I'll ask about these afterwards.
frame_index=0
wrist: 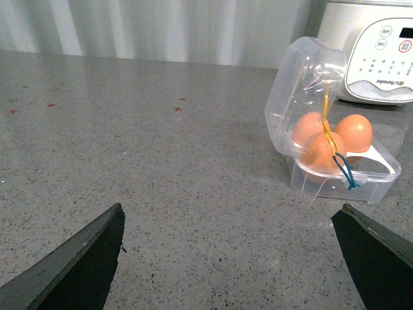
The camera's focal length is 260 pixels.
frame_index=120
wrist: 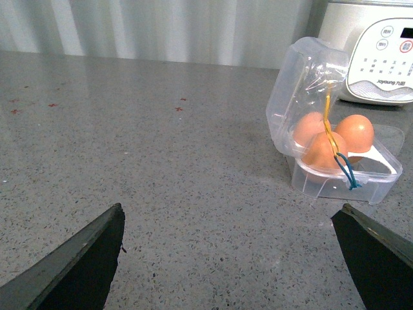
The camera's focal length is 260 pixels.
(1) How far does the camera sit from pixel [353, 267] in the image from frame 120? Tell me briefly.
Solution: That's 0.090 m.
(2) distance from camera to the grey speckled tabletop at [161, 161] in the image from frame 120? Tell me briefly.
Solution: 0.301 m from the camera.
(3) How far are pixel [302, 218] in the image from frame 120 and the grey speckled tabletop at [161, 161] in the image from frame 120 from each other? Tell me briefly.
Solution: It's about 0.163 m.
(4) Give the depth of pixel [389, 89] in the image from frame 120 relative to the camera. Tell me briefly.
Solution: I'd estimate 0.454 m.
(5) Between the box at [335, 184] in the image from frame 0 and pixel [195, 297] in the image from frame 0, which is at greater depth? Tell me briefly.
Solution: The box at [335, 184] in the image from frame 0.
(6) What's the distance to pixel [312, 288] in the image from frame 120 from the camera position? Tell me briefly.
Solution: It's 0.179 m away.
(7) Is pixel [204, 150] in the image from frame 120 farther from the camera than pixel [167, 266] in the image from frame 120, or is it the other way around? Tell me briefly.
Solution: The farther one is pixel [204, 150] in the image from frame 120.
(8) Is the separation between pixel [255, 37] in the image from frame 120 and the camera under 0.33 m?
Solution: no
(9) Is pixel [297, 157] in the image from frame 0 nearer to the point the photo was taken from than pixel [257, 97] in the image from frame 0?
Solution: yes
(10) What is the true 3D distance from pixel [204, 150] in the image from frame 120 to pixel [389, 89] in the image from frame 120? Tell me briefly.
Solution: Just about 0.372 m.
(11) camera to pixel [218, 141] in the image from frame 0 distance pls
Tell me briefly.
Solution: Estimated at 0.349 m.
